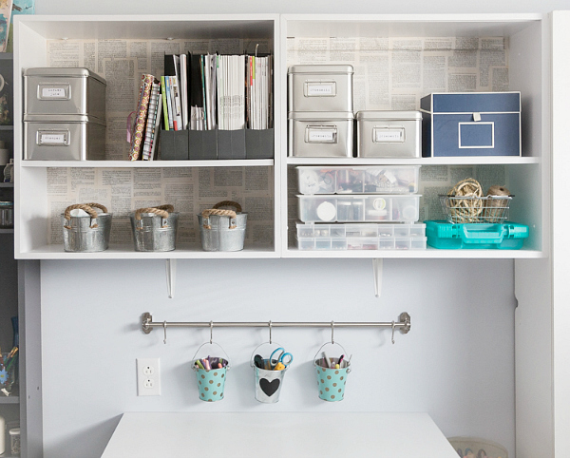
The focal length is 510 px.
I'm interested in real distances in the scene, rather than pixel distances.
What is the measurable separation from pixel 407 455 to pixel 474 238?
2.05 ft

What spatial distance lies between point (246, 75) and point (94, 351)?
1.00 meters

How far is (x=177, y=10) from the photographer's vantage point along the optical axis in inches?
64.6

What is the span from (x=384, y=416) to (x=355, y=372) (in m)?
0.16

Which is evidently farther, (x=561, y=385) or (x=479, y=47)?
(x=479, y=47)

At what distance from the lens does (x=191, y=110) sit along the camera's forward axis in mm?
1411

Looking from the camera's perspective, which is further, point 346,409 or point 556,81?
point 346,409

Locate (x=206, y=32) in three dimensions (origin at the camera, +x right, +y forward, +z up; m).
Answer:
(-0.23, 1.51, 0.58)

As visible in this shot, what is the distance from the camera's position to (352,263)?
5.41 feet

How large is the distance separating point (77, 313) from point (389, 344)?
1022 mm

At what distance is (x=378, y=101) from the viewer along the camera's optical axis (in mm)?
1635

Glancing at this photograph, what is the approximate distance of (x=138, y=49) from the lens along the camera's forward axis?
5.31 feet

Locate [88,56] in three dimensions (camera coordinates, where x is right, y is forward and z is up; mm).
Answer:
(-628, 1628, 552)

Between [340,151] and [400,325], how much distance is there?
2.04 feet

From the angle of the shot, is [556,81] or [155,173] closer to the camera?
[556,81]

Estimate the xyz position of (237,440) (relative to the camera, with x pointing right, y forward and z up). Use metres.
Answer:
(-0.14, 1.48, -0.62)

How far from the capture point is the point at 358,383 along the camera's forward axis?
1666mm

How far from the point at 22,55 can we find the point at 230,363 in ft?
3.62

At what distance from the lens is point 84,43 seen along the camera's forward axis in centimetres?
162

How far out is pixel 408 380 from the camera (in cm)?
167

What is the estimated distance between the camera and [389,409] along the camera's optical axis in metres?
1.67
